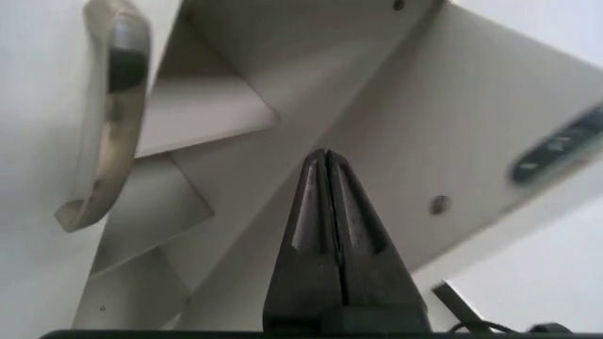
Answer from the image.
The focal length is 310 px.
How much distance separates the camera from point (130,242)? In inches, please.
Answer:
18.4 in.
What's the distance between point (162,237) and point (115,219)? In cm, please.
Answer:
7.6 cm.
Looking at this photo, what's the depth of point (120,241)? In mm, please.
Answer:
460 mm.
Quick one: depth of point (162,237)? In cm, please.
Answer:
50.1 cm.
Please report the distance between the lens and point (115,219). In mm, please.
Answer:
479 mm.
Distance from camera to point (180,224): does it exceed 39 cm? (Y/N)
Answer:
Y.
